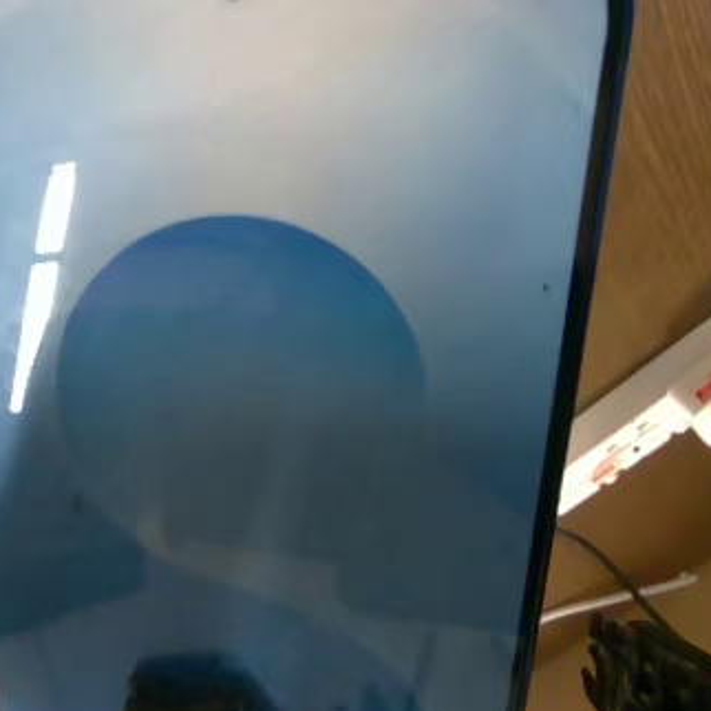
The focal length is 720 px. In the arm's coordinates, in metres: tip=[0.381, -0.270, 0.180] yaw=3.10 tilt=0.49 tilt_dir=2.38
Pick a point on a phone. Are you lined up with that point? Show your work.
Phone: at (257, 195)
Spot straight below the gripper: (271, 652)
Gap right in the image ≈ 0.006 m
Gap up in the image ≈ 0.054 m
Image right, in the arm's axes = (cos(yaw), sin(yaw)) = (cos(3.10), sin(3.10)) = (-0.999, 0.042)
Image up, in the arm's axes = (-sin(yaw), cos(yaw)) = (-0.042, -0.999)
Move = gap right × image right + gap up × image up = 0.006 × (-0.999, 0.042) + 0.054 × (-0.042, -0.999) = (-0.008, -0.054) m
Goal = tip + move = (0.381, -0.270) + (-0.008, -0.054) = (0.373, -0.324) m
Length of the move = √((-0.008)² + (-0.054)²) = 0.055 m
Lined up (within 0.02 m)? 0.055 ≥ 0.02, so no
